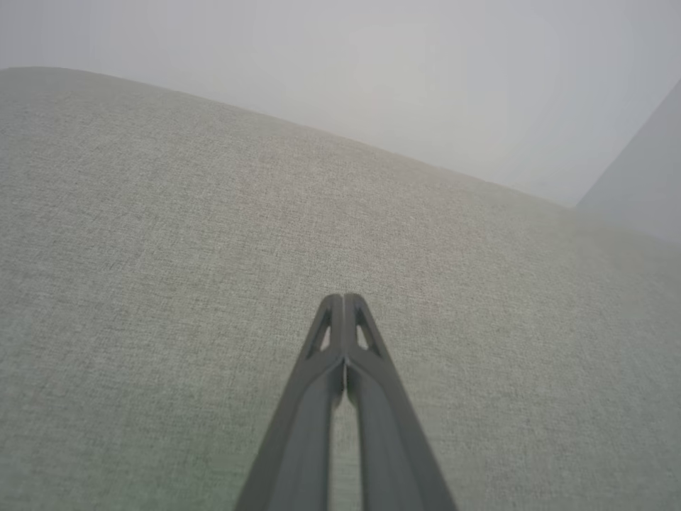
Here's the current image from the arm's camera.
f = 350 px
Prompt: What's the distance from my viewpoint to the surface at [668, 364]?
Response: Roughly 25.7 centimeters.

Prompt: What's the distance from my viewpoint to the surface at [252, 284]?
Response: Roughly 20.8 centimeters.

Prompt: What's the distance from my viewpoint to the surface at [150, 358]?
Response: Roughly 16.5 centimeters.

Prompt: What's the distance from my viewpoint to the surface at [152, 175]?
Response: Roughly 25.8 centimeters.

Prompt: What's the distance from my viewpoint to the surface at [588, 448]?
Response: Roughly 19.0 centimeters.

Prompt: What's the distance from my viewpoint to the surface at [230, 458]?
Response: Roughly 14.5 centimeters.

